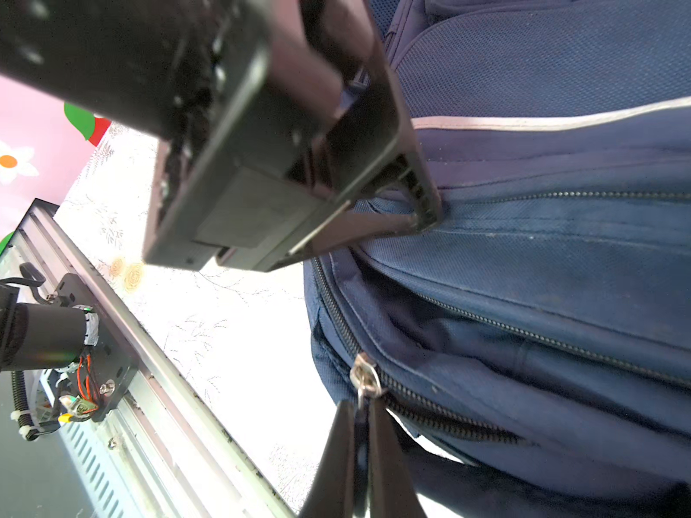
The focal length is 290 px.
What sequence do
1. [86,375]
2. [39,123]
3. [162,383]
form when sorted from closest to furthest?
1. [162,383]
2. [86,375]
3. [39,123]

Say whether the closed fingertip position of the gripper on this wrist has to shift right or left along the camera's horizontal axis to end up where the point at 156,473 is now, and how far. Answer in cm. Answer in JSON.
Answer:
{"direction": "left", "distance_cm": 17.7}

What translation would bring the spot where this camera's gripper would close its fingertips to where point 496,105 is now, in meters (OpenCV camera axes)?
(0.065, -0.114, 0.032)

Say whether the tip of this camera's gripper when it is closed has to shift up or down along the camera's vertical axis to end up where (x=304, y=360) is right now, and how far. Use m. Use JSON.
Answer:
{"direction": "down", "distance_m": 0.031}

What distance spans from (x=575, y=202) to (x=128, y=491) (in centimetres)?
40.6

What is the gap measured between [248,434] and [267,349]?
66 millimetres

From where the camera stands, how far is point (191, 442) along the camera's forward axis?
276 mm

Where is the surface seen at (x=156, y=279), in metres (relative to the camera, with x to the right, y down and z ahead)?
(-0.217, 0.021, 0.352)

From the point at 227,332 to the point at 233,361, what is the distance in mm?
28

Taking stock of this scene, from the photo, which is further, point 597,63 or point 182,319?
point 182,319

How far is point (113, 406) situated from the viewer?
12.55 inches

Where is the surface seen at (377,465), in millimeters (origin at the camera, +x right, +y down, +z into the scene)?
(8, 44, 67)

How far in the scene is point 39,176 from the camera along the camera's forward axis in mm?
515

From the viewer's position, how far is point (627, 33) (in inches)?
4.21

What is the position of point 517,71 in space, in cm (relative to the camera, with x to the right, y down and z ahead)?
(7.9, -8.1, 12.6)

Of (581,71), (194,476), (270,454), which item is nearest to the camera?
(581,71)

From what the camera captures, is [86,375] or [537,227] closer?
[537,227]

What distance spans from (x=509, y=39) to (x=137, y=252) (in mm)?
428

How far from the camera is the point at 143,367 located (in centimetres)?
32.3

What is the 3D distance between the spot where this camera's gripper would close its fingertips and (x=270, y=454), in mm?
188

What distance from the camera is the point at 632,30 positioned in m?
0.106

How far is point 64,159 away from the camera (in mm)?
528

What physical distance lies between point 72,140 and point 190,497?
573 mm

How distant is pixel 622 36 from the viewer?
4.25 inches

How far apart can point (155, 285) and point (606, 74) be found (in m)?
0.414

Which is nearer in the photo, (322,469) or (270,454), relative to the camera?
(322,469)

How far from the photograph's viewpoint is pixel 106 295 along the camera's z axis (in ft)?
1.256
